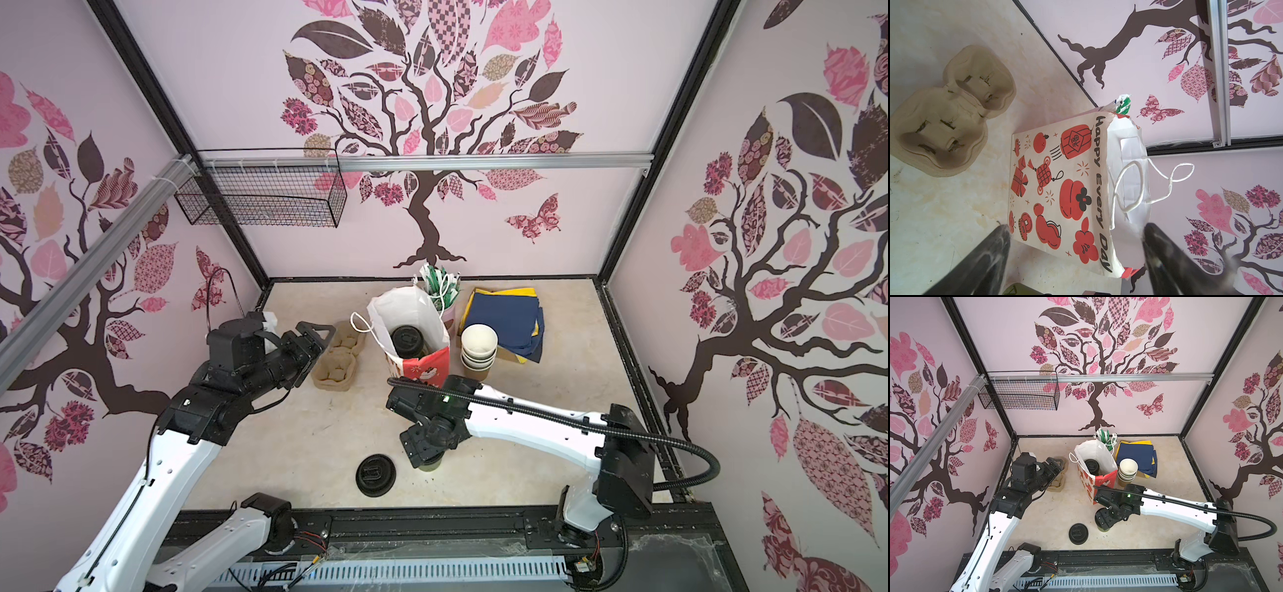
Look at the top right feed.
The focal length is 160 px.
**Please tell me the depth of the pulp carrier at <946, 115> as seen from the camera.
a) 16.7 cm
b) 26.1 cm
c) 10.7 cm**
b) 26.1 cm

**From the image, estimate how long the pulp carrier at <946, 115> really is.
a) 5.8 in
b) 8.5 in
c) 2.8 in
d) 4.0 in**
b) 8.5 in

